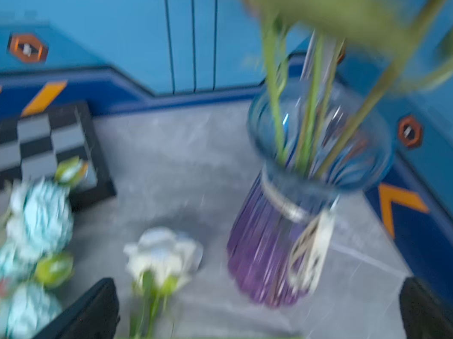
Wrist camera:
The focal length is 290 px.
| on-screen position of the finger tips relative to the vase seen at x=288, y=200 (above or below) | Below. |
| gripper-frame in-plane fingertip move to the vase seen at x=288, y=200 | 2 cm right, 5 cm down. |
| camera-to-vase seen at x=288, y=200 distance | 21 cm. |
